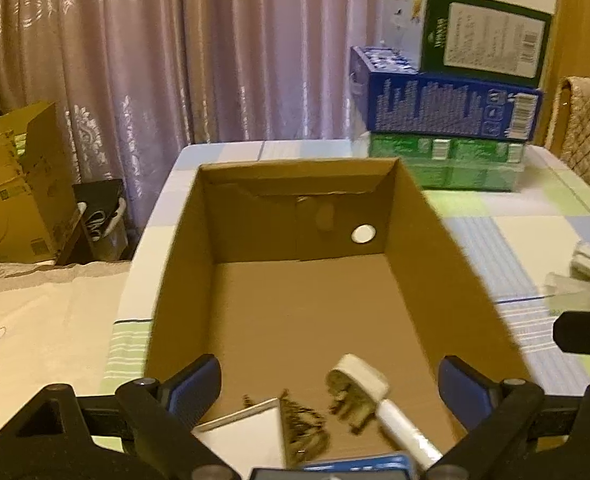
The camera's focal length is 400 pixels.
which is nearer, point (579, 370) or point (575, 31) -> Point (579, 370).
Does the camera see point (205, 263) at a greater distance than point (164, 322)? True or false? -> True.
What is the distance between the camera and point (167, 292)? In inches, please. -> Approximately 10.3 in.
